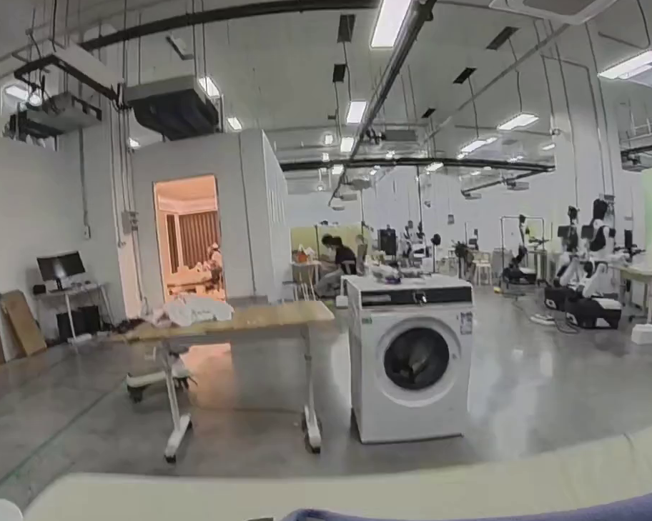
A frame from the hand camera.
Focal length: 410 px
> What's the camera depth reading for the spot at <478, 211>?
8.04m.
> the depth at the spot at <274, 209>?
7.20m.
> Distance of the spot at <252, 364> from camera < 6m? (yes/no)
Yes.
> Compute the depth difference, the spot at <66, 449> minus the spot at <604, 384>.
-0.72m.
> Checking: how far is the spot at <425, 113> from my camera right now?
8.98m.
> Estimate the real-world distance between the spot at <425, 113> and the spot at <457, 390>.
8.27m.
